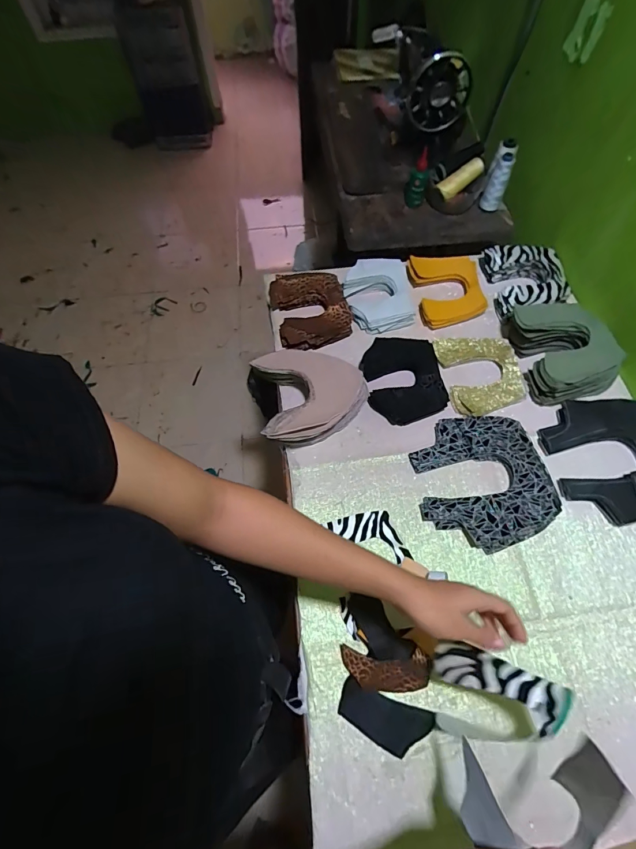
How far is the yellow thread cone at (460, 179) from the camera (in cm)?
85.7
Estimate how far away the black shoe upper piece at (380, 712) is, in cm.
45.7
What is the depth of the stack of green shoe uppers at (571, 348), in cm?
65.9
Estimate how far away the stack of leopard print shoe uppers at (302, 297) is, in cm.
73.2
